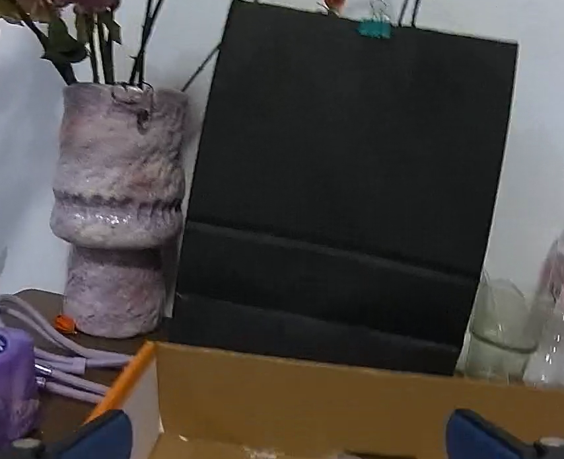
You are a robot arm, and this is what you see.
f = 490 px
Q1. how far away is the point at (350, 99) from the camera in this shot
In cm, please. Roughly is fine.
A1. Close to 40 cm.

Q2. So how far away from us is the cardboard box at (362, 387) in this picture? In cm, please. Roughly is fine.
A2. It's 31 cm away.

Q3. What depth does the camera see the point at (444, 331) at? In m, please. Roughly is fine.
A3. 0.40 m or so.

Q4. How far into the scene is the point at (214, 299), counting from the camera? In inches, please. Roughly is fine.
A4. Roughly 17 in from the viewpoint.

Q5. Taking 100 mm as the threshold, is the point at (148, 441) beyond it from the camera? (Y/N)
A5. Y

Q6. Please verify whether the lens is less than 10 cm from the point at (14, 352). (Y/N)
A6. N

